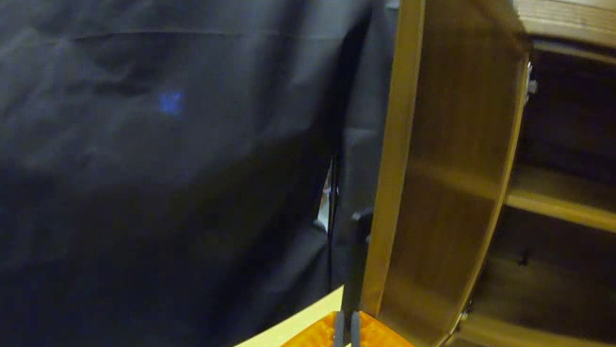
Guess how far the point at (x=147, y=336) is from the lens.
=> Somewhere near 0.49 m.
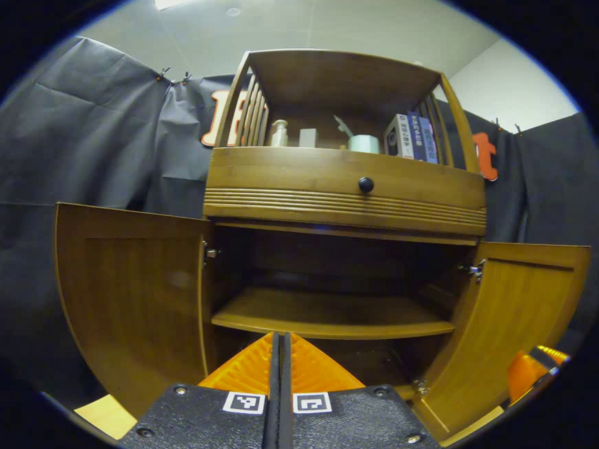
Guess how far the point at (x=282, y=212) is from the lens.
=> Somewhere near 0.33 m.
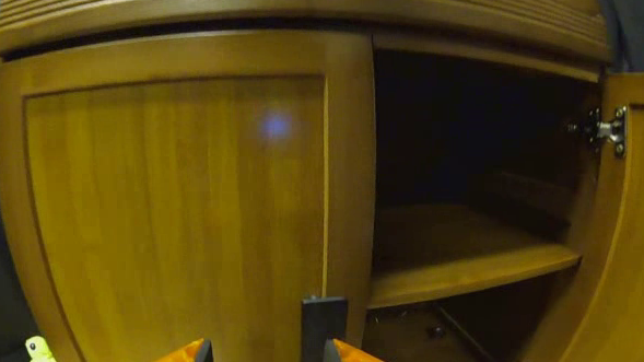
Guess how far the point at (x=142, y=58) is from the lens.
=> Somewhere near 0.18 m.
